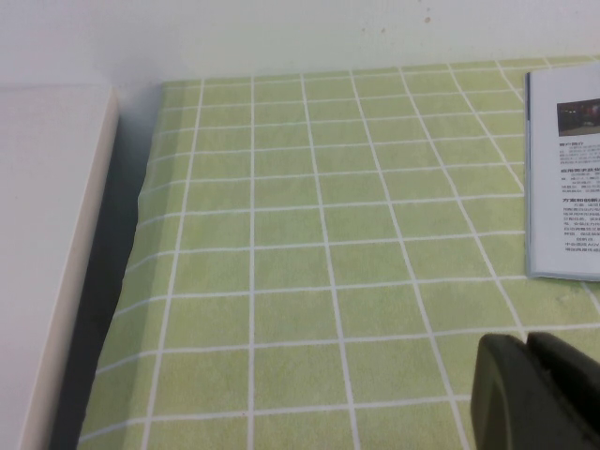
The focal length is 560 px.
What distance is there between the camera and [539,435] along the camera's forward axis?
0.075 meters

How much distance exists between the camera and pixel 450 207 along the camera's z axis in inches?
15.62

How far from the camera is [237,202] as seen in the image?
407 mm

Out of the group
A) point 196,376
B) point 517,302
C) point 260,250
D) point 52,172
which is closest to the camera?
point 196,376

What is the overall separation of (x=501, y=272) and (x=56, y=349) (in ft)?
0.862

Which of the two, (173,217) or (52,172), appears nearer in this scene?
(173,217)

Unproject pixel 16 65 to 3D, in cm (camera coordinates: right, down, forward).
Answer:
(-26.6, -15.9, 54.2)

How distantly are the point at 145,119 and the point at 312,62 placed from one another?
18.2 cm

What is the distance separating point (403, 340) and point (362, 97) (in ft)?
0.939

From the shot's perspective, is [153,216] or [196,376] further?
[153,216]

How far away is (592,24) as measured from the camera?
0.558 m

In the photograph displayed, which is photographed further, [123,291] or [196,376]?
[123,291]

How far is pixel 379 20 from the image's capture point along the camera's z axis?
1.774 feet

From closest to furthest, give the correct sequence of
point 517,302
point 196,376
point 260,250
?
1. point 196,376
2. point 517,302
3. point 260,250

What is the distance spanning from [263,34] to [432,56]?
0.169 meters

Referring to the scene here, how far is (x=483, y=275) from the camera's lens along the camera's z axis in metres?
0.345

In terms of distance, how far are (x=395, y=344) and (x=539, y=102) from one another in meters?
0.311

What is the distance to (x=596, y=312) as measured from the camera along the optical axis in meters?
0.318

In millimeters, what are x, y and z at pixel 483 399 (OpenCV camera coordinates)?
(35, 31, 107)

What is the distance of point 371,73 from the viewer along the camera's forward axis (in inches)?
22.10

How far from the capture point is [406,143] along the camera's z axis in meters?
0.462

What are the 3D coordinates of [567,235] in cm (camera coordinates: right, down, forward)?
(17.5, 0.2, 36.8)

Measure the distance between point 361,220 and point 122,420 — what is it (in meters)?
0.197
